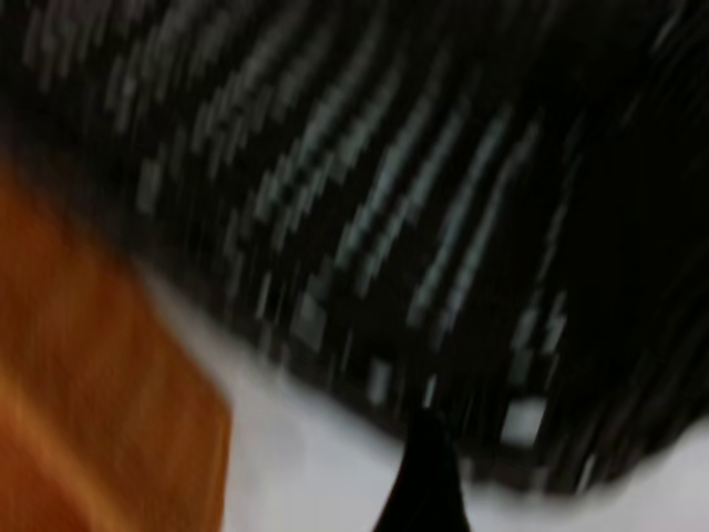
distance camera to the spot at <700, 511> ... 25.8 cm.
